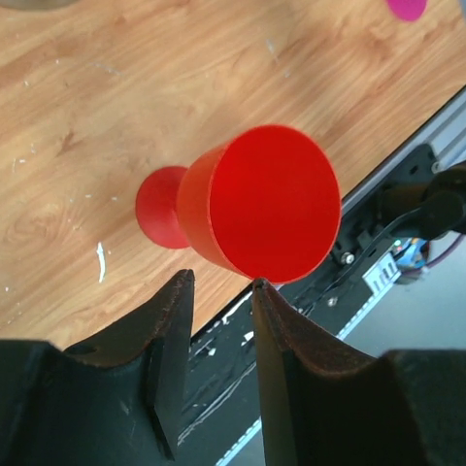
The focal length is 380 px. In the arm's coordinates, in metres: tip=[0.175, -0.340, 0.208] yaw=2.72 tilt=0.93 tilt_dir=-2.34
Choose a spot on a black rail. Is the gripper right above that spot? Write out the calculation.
Black rail: at (412, 204)
Where the gripper would land: (130, 250)
Gap right in the image ≈ 0.278 m
Gap up in the image ≈ 0.049 m
Image right, in the arm's axes = (cos(yaw), sin(yaw)) = (cos(2.72), sin(2.72)) = (-0.912, 0.409)
Image up, in the arm's axes = (-sin(yaw), cos(yaw)) = (-0.409, -0.912)
Move = gap right · image right + gap up · image up = 0.278 · (-0.912, 0.409) + 0.049 · (-0.409, -0.912) = (-0.274, 0.069) m
Target = tip + move = (0.175, -0.340) + (-0.274, 0.069) = (-0.099, -0.271) m
Distance to move = √((-0.274)² + 0.069²) = 0.283 m
Lined up (within 0.02 m)? 0.283 ≥ 0.02, so no
